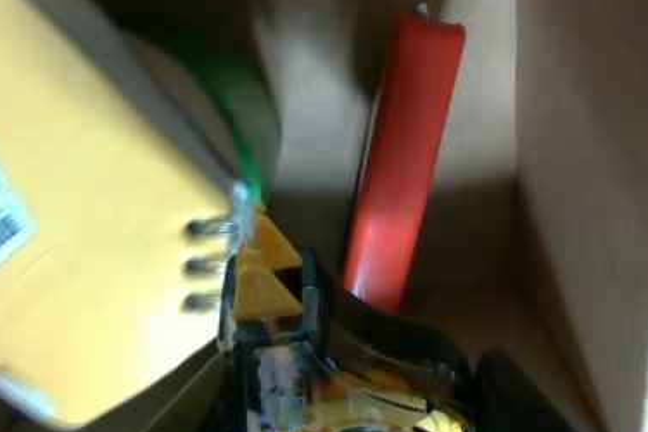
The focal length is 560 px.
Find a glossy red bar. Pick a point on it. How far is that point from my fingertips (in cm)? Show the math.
Where the fingertips would meet: pixel (341, 384), depth ~ 9.5 cm
Glossy red bar: pixel (425, 54), depth ~ 16.3 cm
Forward = object depth - fingertip depth = 16.3 - 9.5 = 6.8 cm
Right of the fingertips ~ 2.4 cm
Down from the fingertips ~ -7.2 cm
Total distance = sqrt(forward**2 + right**2 + down**2) = sqrt(6.8**2 + 2.4**2 + (-7.2)**2) = 10.2 cm
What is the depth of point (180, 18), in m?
0.187
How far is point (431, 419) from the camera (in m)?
0.077
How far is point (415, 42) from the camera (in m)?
0.162
